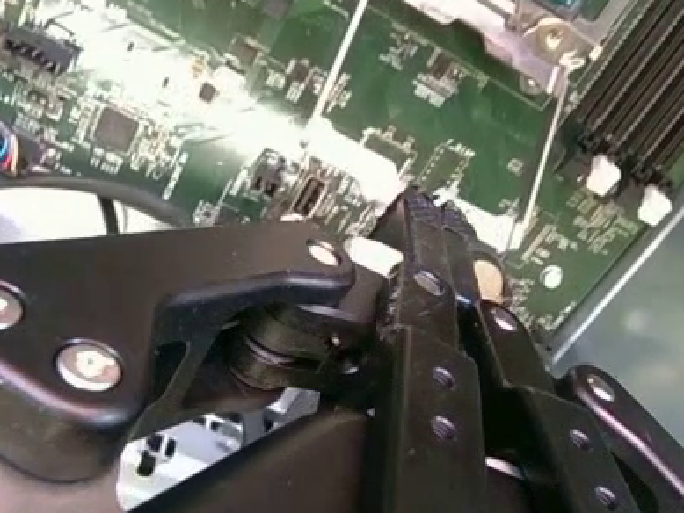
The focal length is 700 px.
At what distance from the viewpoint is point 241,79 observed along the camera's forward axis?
0.666ft

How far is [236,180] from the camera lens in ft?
0.717

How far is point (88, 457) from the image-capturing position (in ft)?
0.222

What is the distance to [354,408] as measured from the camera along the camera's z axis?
0.097m

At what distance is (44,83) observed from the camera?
203mm

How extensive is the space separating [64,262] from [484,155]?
156 millimetres

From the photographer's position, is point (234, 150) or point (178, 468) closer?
point (178, 468)

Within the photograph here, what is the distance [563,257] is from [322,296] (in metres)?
0.143

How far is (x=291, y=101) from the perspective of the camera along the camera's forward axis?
20.7 cm

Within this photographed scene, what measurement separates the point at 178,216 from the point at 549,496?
0.152 metres

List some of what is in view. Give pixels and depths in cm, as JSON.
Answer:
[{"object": "open cpu cover", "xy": [359, 167], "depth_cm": 21.7}]

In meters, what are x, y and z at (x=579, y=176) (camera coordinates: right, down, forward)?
(0.075, -0.025, 0.219)

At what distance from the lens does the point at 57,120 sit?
0.209 meters

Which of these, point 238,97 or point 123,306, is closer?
point 123,306

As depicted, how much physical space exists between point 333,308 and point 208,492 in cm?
5.3

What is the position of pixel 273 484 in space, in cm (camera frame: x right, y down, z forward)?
(-0.7, 2.3, 7.1)

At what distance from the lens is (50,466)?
0.067m

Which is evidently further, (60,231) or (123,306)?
(60,231)
